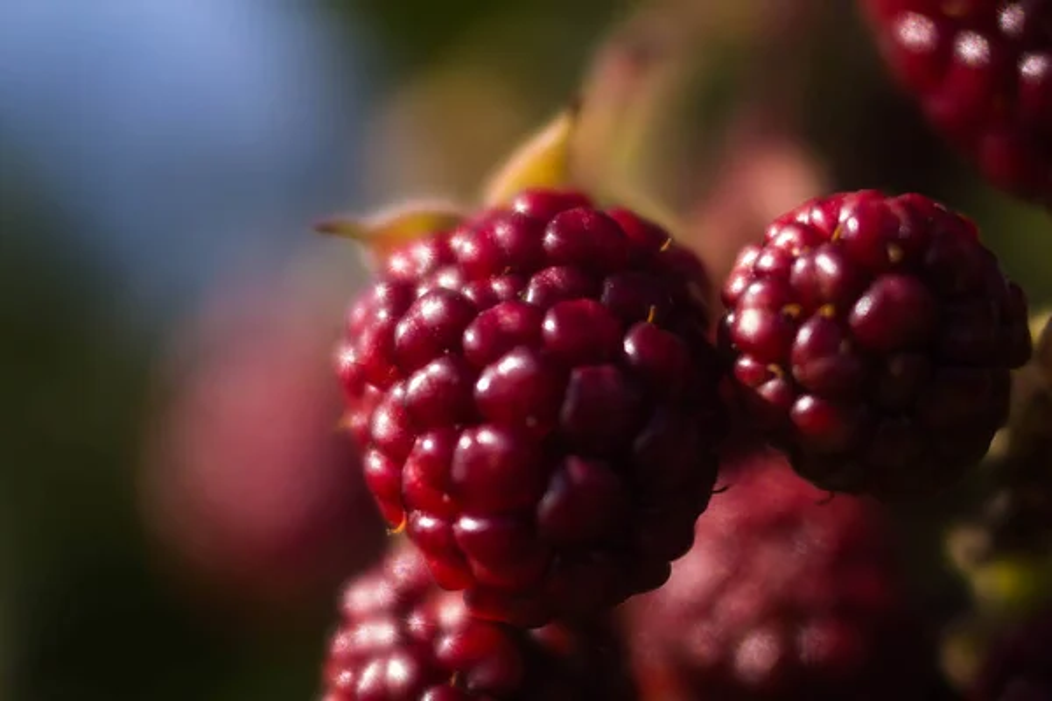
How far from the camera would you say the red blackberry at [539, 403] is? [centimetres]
10.0cm

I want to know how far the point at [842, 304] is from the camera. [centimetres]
10.0cm

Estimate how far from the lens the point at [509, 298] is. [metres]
0.105m

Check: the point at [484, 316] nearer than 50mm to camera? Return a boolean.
False

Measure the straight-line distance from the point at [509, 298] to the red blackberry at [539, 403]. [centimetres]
0.7cm

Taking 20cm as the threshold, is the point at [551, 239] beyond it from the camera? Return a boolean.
False

